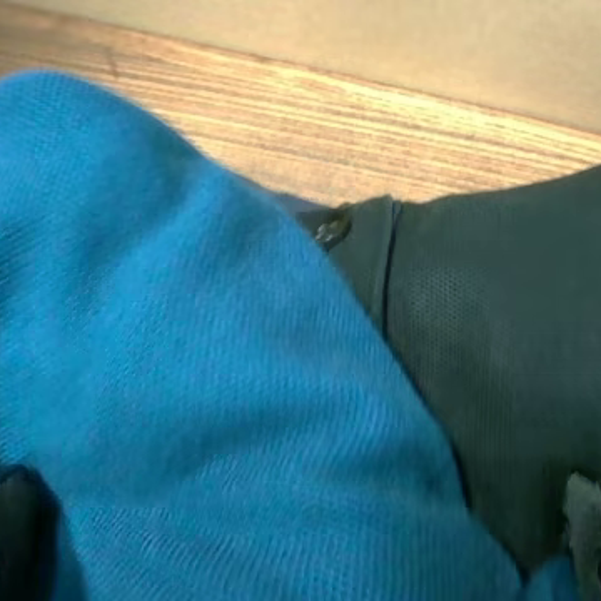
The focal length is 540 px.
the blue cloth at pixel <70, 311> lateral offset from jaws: 4.0 cm left
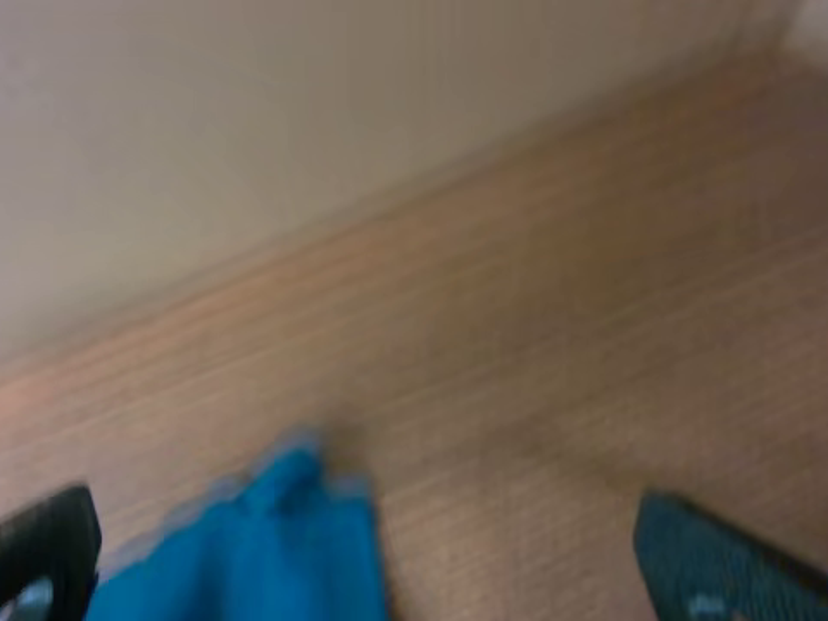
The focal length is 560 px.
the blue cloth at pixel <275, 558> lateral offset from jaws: 3.6 cm left
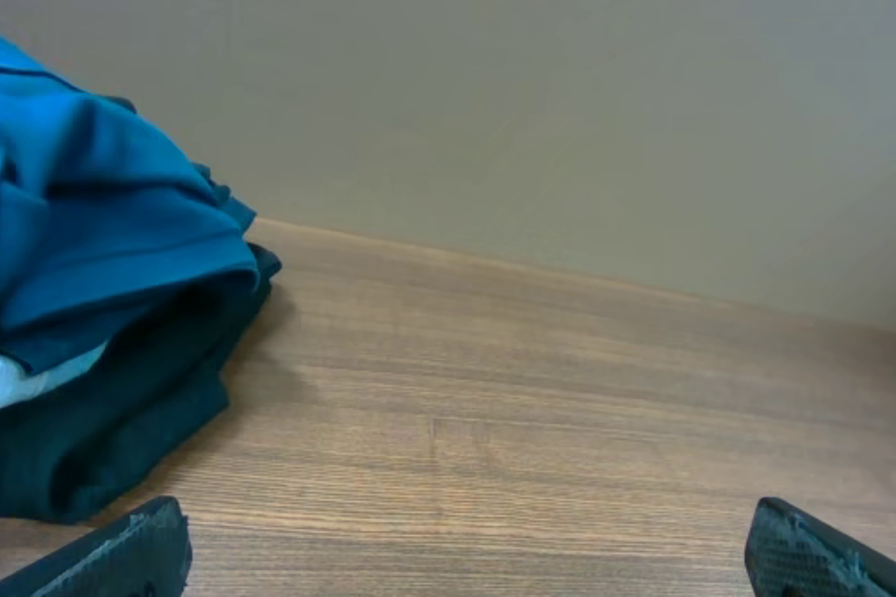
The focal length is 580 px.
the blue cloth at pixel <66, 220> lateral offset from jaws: 17.6 cm left
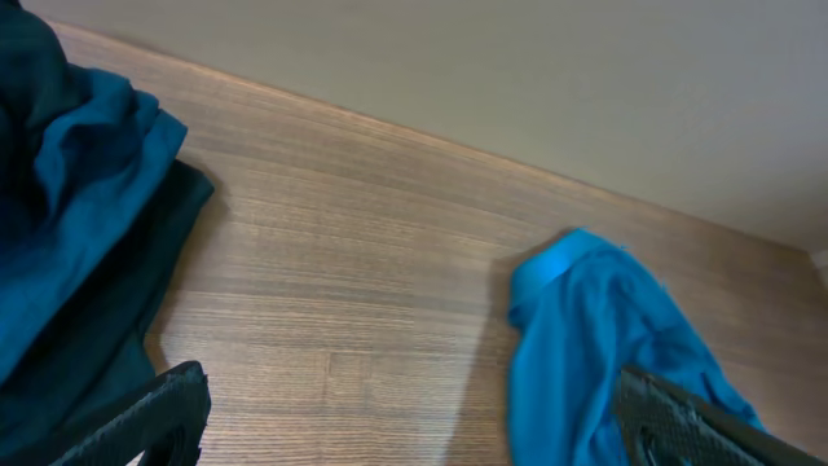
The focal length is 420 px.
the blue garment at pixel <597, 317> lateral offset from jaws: 19.3 cm right
